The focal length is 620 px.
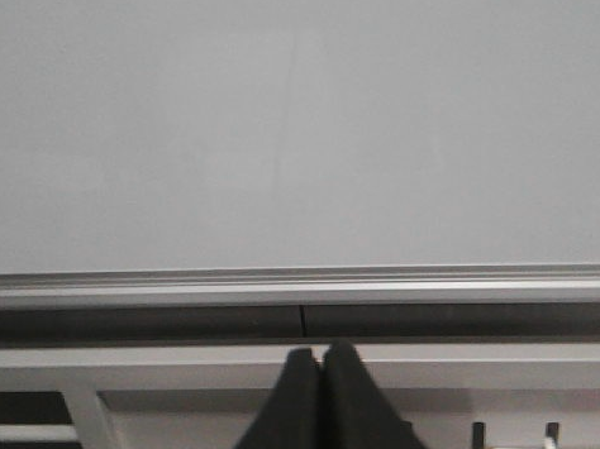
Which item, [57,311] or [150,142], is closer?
[150,142]

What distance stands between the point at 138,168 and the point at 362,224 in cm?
11.0

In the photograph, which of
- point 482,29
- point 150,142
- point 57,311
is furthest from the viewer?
point 57,311

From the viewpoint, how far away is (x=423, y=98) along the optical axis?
0.27m

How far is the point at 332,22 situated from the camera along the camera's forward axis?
0.26 m

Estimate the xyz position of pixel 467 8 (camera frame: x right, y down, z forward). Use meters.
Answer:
(0.068, -0.088, 0.251)

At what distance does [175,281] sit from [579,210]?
0.656 feet

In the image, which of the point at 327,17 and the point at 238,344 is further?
the point at 238,344

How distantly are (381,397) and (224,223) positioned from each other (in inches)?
8.79

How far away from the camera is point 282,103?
0.908 feet

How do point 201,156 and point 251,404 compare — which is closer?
point 201,156

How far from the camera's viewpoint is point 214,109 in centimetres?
28.2

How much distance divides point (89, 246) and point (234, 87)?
115 millimetres

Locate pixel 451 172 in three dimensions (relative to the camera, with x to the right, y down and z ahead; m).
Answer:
(0.070, -0.024, 0.285)

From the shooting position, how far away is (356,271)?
31.3cm

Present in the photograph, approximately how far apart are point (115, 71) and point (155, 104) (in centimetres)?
2.1

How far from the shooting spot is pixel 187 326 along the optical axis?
1.105 feet

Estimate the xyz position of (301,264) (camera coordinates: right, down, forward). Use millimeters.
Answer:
(1, 21, 316)

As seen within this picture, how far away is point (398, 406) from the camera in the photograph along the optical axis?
0.36 metres

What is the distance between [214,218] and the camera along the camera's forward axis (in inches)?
12.09

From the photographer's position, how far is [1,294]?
325 mm

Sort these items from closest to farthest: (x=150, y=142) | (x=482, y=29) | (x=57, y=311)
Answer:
(x=482, y=29) → (x=150, y=142) → (x=57, y=311)

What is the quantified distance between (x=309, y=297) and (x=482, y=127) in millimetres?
118
